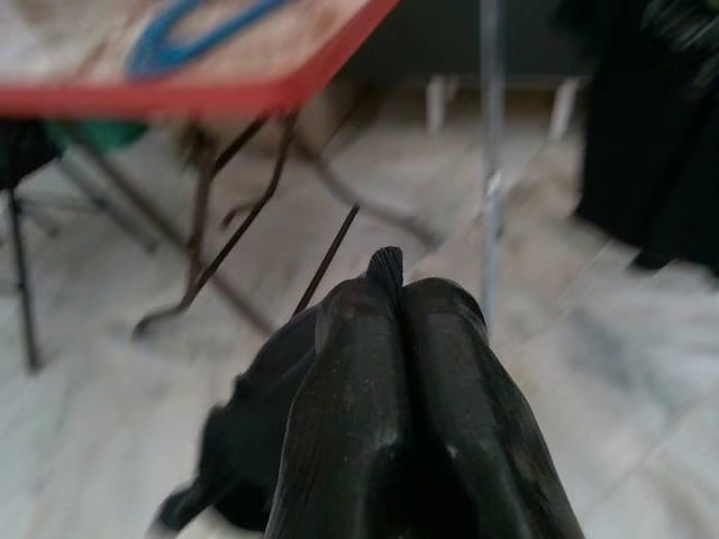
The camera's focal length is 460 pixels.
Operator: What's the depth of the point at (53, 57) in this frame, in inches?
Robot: 10.8 inches
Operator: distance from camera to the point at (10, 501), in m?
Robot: 0.832 meters
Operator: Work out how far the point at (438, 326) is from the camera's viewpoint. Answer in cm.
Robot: 7.2 centimeters
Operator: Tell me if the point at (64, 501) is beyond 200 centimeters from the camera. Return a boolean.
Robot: false
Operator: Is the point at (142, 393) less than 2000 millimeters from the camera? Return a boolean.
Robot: true
